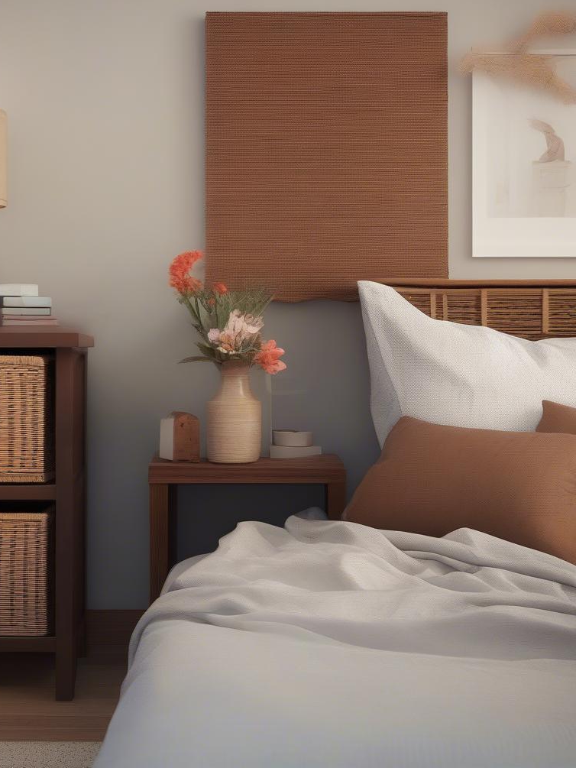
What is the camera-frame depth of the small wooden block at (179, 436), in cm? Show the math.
Opposite edges: (179, 411), (179, 461)
Actual size parallel to the image plane ≈ 14.6 cm
Size in pixels = 461 - 411 = 50 px
Focal length ≈ 860 px
Distance from the camera = focal length * actual size / size in pixels = 860 * 14.6 / 50 = 251.1 cm
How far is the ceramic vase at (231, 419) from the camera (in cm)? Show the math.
Opposite edges: (233, 364), (233, 464)
Actual size parallel to the image plane ≈ 29.5 cm
Size in pixels = 464 - 364 = 100 px
Distance from the camera = focal length * actual size / size in pixels = 860 * 29.5 / 100 = 253.7 cm
